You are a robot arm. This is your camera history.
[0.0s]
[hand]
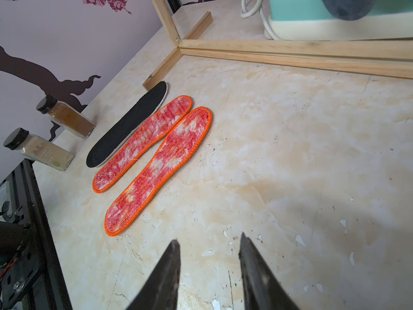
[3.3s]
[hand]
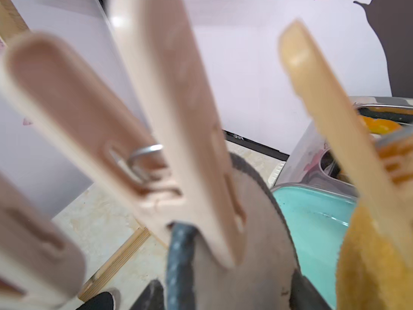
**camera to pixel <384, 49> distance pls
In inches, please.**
11.8

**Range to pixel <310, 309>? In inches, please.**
3.1

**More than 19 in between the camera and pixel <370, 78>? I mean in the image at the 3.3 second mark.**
no

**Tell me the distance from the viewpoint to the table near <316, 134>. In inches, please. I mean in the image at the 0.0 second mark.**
8.5

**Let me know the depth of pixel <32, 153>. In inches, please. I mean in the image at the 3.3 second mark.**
23.2

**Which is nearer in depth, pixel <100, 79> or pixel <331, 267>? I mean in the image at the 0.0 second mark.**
pixel <331, 267>

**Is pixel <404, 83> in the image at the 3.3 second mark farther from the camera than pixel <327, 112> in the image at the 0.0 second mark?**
yes

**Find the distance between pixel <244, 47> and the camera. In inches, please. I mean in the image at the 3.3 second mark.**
17.5

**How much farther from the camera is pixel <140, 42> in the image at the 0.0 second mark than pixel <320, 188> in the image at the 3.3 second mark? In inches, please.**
17.6

